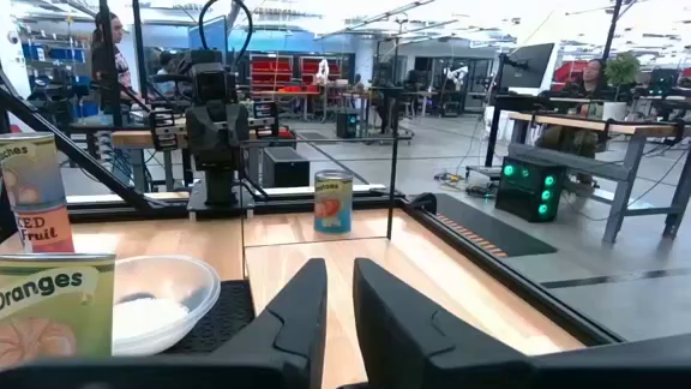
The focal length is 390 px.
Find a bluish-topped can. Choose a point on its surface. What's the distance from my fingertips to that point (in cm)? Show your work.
Where the fingertips would meet: pixel (343, 281), depth ≈ 10.9 cm
Bluish-topped can: pixel (332, 180), depth ≈ 65.7 cm
Ahead = object depth - fingertip depth = 65.7 - 10.9 = 54.8 cm
Right of the fingertips ≈ 3.6 cm
Down from the fingertips ≈ -7.7 cm
Total distance = sqrt(ahead^2 + right^2 + down^2) = sqrt(54.8^2 + 3.6^2 + (-7.7)^2) = 55.5 cm
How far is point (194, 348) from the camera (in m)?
0.36
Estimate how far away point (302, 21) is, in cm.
464.8
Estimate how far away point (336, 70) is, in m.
4.80
